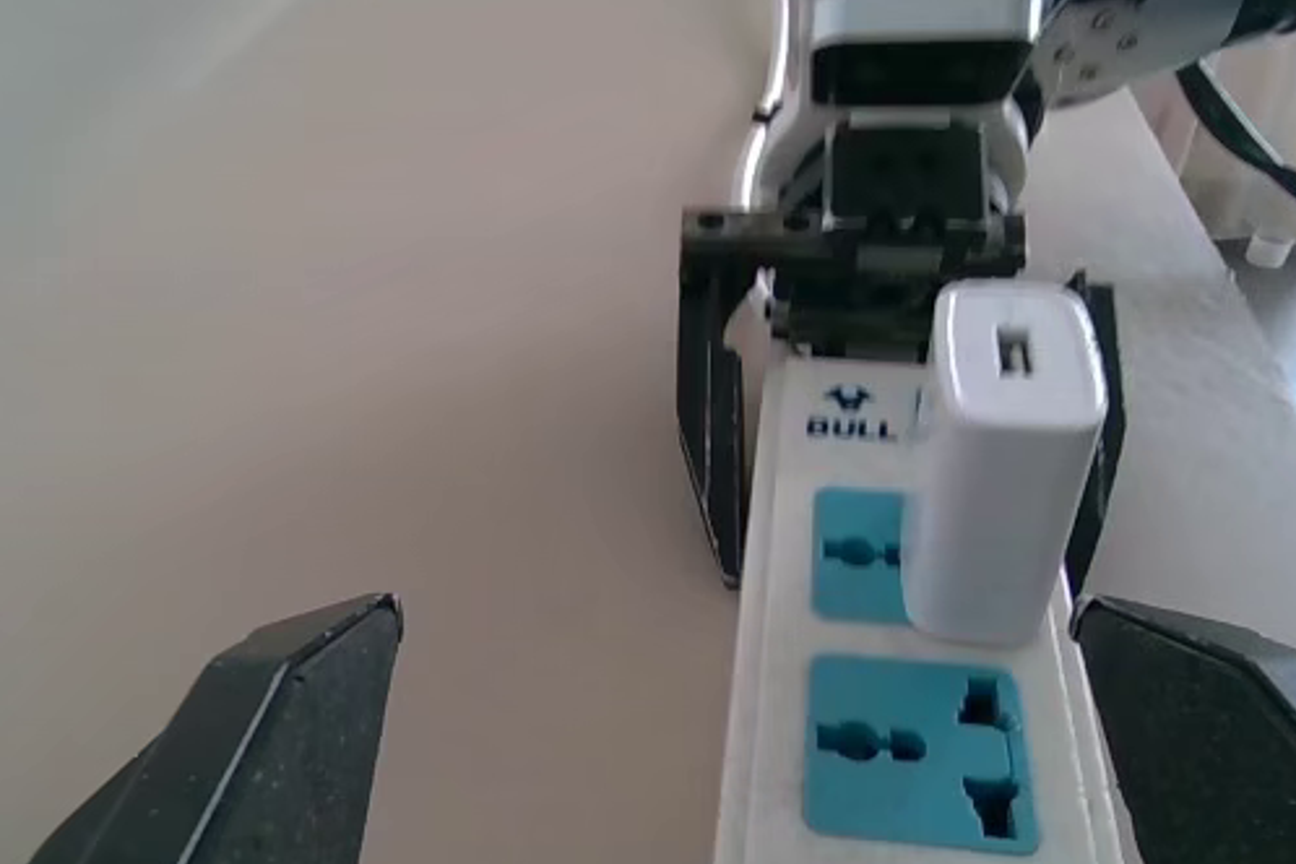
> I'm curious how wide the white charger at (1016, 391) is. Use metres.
0.021 metres
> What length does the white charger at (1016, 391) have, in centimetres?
5.7 centimetres
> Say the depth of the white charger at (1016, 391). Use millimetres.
142 millimetres
